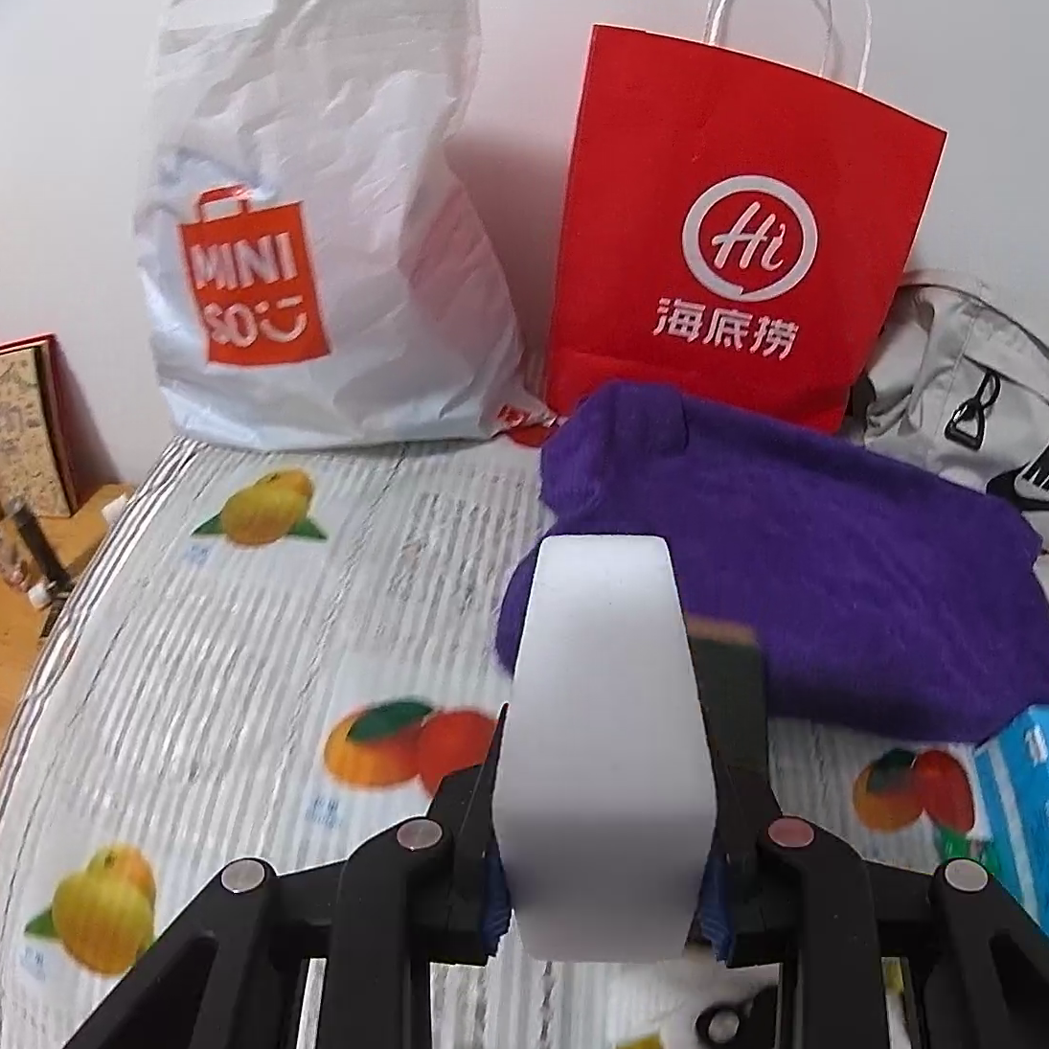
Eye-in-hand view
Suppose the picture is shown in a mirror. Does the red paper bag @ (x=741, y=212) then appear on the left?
yes
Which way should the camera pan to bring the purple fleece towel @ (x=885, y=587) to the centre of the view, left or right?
right
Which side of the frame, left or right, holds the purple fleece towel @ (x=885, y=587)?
right
